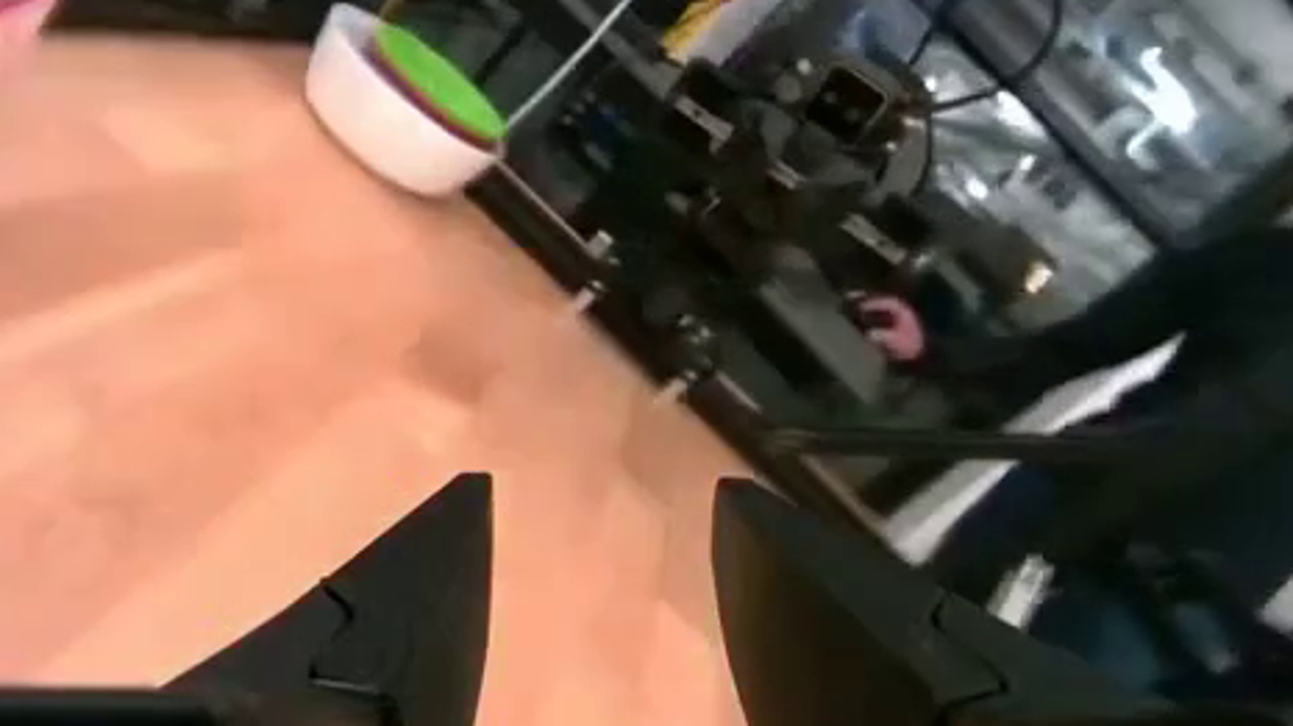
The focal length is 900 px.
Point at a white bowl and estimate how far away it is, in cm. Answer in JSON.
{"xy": [407, 148], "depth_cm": 65.0}
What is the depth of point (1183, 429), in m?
0.712
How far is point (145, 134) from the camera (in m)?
0.460
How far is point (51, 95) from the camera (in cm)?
42.4
